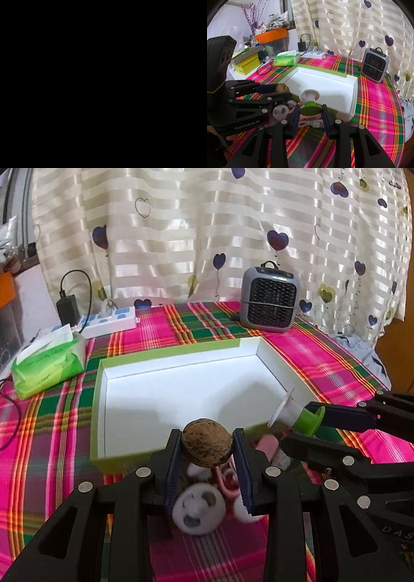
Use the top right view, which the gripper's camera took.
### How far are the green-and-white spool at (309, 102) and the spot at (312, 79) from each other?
Roughly 0.182 m.

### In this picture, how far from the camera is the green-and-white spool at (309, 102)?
Roughly 0.113 m.

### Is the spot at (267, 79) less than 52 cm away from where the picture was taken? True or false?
True.

